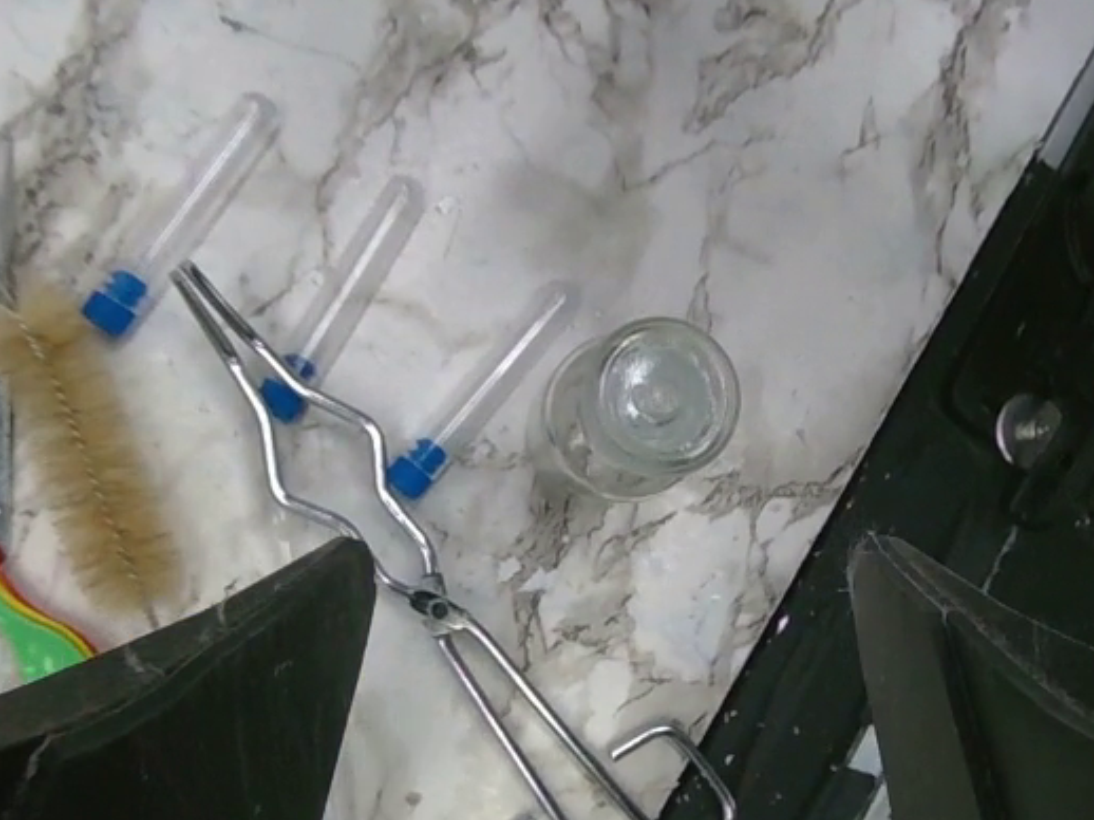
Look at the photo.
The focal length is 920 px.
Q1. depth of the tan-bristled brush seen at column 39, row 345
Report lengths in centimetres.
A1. 24.0

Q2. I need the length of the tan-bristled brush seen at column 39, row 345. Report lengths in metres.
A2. 0.090

